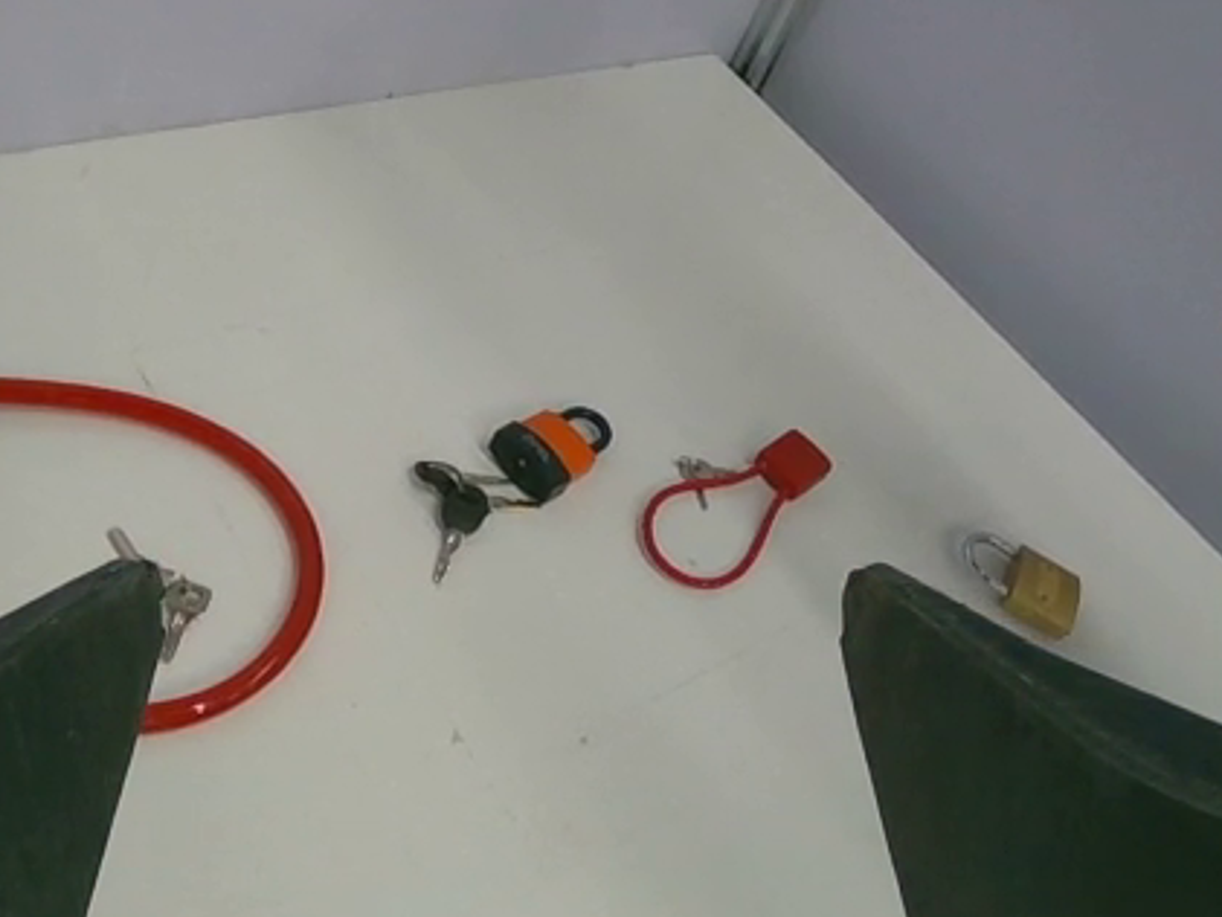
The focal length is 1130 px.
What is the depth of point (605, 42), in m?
0.879
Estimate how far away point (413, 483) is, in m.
0.591
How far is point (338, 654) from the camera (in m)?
0.518
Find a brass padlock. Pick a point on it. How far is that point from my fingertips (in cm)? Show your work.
Where the fingertips would meet: pixel (494, 584), depth ~ 14.9 cm
Brass padlock: pixel (1034, 587), depth ~ 65.2 cm
Ahead = object depth - fingertip depth = 65.2 - 14.9 = 50.3 cm
Right of the fingertips ~ 30.0 cm
Down from the fingertips ~ 6.5 cm
Straight-line distance = sqrt(ahead**2 + right**2 + down**2) = sqrt(50.3**2 + 30.0**2 + 6.5**2) = 58.9 cm
